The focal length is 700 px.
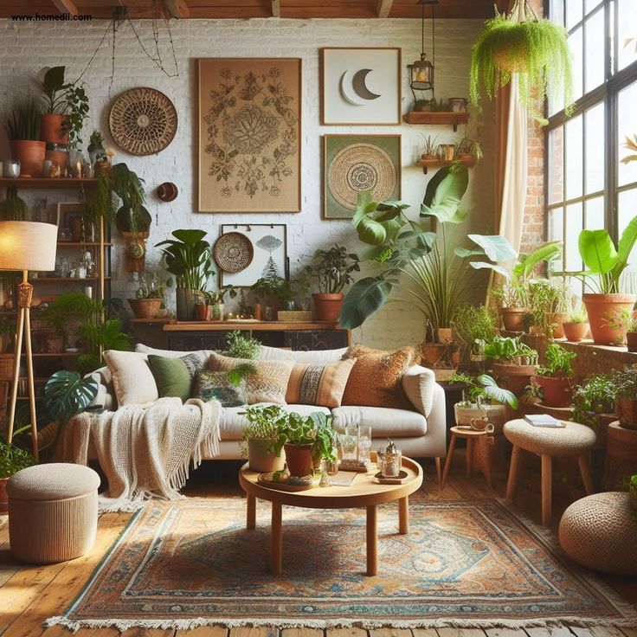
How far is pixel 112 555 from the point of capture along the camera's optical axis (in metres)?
3.30

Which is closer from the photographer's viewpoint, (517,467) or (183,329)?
(517,467)

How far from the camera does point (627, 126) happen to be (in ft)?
14.8

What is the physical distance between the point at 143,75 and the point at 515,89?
3322mm

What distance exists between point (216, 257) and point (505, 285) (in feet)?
8.48

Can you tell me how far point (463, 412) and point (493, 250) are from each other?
1441 mm

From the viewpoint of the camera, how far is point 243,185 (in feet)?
21.2

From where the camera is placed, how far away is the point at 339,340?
6.05 meters

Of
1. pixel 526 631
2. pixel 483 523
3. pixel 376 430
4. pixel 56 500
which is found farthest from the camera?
pixel 376 430

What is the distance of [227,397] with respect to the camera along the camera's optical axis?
4648 millimetres

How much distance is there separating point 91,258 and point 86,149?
1047mm

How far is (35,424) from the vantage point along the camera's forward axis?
14.1 ft

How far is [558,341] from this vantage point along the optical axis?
4805 mm

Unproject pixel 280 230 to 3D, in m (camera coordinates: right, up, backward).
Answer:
(-0.35, 0.81, -6.49)

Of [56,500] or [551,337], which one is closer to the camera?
[56,500]

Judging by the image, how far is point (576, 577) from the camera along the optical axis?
119 inches

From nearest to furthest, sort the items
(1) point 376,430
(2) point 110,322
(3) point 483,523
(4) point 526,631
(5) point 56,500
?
(4) point 526,631, (5) point 56,500, (3) point 483,523, (1) point 376,430, (2) point 110,322

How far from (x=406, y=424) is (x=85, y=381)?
2074mm

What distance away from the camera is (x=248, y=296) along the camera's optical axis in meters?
6.49

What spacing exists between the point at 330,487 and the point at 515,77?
4.06m

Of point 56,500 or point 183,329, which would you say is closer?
point 56,500

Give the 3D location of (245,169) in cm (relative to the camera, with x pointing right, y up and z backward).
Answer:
(-67, 137, -645)

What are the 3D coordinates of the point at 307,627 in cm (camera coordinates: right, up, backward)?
(-4, -114, -260)
